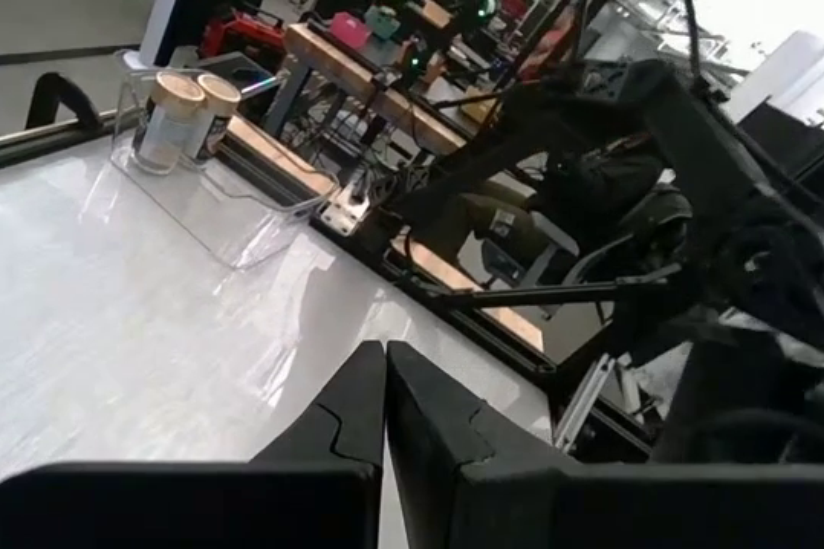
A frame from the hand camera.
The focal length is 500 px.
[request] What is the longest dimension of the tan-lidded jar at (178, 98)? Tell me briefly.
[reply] Roughly 12.6 cm.
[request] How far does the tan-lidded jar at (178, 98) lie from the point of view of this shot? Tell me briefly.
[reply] It's 58.2 cm away.
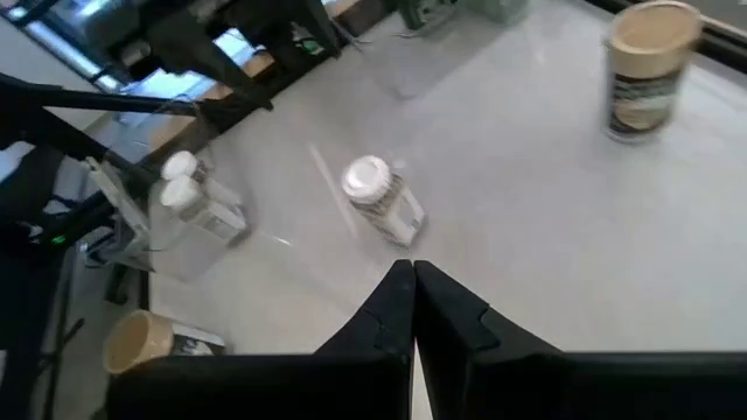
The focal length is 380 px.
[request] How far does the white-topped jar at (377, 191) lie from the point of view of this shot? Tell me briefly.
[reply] It's 32.7 cm away.
